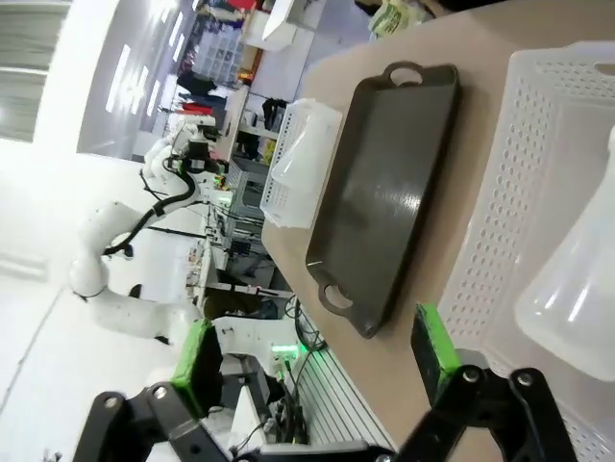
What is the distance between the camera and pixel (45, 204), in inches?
~122.1 in
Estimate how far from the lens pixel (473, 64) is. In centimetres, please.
~38.1 cm
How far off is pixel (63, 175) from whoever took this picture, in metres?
~3.124 m
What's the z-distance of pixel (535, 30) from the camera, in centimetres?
~28.3 cm
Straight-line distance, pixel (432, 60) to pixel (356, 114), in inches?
~7.5 in
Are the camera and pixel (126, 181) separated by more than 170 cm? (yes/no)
yes
